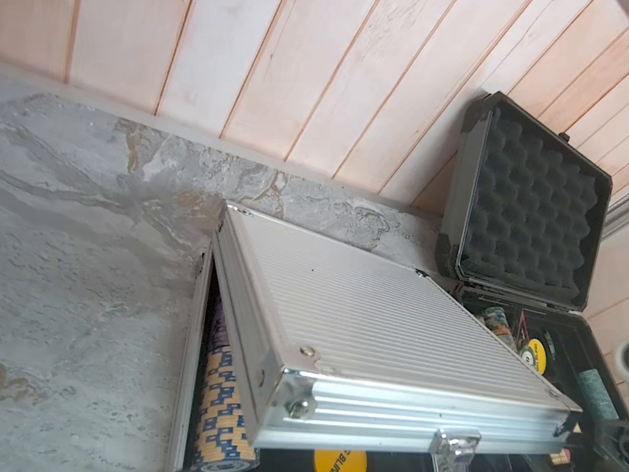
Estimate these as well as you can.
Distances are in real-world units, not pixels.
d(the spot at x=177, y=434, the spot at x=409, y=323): 158 mm
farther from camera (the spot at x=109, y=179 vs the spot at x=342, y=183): The spot at x=342, y=183
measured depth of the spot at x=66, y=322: 289 mm
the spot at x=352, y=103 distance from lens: 464 mm
